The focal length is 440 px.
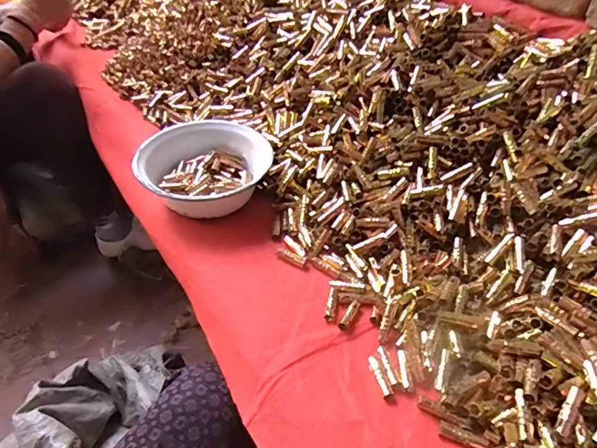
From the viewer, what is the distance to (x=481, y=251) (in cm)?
49.7

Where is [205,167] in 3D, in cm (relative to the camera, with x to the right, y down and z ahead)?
(-13.4, -8.2, 62.9)

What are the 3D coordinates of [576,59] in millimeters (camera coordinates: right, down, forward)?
(350, -208, 552)

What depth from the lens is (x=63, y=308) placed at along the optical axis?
3.427 ft

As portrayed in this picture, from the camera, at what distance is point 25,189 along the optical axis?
1.03m

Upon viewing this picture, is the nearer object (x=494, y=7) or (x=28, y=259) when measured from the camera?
(x=494, y=7)

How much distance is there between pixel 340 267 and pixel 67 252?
2.883 feet

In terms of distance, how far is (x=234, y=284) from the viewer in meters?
0.50

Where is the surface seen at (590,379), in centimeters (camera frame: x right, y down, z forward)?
(23.6, 12.6, 35.4)

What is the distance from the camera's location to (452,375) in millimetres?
409

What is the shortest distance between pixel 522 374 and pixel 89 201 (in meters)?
1.08

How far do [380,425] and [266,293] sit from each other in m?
0.18

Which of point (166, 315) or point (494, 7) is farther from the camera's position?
point (166, 315)

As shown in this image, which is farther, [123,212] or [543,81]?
[123,212]

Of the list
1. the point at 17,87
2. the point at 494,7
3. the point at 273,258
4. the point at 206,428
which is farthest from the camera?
the point at 17,87

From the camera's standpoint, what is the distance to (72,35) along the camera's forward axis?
1126 millimetres

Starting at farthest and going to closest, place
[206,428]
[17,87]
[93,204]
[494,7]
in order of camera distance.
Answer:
[93,204] > [17,87] > [494,7] > [206,428]

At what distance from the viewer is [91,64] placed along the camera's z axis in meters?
1.02

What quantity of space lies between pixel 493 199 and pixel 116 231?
2.900 ft

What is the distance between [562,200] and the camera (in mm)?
476

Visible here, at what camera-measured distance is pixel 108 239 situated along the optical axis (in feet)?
3.55

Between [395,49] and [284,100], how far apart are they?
0.18m

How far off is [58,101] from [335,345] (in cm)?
83.8
